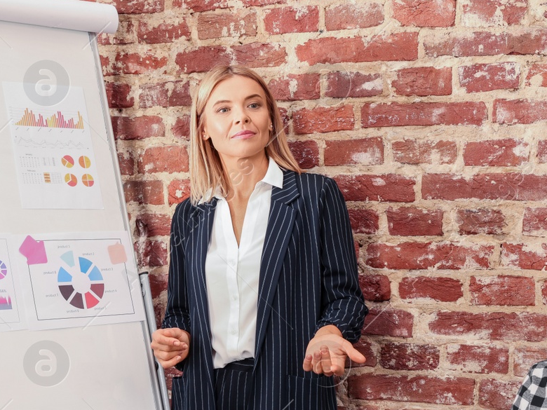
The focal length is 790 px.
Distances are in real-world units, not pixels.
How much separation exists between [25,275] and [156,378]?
0.43 m

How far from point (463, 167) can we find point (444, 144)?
0.08m

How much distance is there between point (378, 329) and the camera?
7.03ft

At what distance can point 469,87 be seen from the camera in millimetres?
2097

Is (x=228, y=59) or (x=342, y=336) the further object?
(x=228, y=59)

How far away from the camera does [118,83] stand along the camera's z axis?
230 cm

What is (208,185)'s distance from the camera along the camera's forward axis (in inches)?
81.9

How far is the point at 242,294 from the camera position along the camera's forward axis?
192cm

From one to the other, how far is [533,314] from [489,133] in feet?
1.55

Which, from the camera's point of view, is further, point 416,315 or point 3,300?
point 416,315

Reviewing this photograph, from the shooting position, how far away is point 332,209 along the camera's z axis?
6.43 feet

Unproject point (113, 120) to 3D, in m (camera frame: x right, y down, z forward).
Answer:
(-0.48, -0.25, 2.31)

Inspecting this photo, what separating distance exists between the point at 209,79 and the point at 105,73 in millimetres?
414

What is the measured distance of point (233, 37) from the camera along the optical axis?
2.23 meters

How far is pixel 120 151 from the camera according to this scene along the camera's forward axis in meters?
2.31

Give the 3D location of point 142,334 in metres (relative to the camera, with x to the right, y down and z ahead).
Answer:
(-0.33, 0.33, 1.98)

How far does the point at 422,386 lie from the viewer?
2121mm

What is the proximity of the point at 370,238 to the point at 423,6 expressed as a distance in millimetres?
623

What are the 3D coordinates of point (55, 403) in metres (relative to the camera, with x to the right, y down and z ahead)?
(-0.51, 0.46, 1.78)

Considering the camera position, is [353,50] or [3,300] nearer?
[3,300]

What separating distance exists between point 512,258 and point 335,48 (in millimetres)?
718
